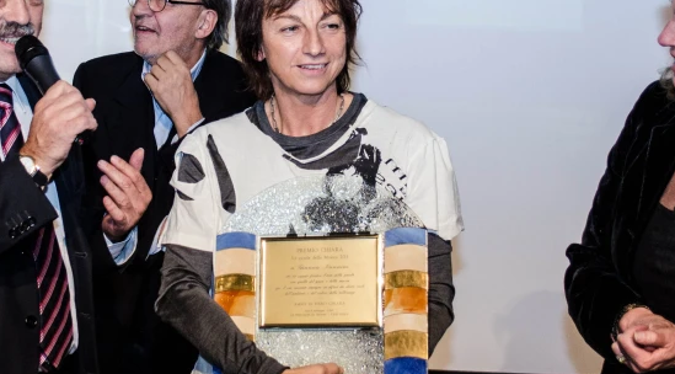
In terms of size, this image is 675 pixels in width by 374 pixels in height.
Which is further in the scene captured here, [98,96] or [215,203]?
[98,96]

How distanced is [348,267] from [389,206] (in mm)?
156

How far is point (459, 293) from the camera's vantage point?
410cm

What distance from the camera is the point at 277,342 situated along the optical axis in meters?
2.10

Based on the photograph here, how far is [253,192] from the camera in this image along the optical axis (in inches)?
86.5

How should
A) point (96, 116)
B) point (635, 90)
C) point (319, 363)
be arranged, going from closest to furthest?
point (319, 363) → point (96, 116) → point (635, 90)

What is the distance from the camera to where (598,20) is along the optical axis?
13.0ft

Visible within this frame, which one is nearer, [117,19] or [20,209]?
[20,209]

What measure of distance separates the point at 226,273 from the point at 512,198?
212 centimetres

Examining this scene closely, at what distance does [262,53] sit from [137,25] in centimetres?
126

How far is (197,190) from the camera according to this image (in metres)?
2.23

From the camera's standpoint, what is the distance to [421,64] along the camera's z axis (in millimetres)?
4022

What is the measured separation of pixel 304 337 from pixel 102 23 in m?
2.38

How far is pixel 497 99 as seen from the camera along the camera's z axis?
4020 millimetres

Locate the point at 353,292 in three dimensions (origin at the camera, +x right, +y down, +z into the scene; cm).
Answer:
(3, 21, 208)

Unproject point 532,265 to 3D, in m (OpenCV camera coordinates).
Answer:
(0.75, 0.30, 4.06)

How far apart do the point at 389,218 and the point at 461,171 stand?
196 centimetres

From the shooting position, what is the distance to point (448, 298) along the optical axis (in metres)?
2.21

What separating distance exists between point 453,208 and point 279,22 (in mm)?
553

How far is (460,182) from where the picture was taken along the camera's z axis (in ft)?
13.3

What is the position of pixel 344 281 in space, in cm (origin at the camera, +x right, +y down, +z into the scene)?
(1, 19, 209)

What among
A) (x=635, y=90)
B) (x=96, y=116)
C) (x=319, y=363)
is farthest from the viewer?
(x=635, y=90)

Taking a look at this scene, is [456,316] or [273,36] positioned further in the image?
[456,316]
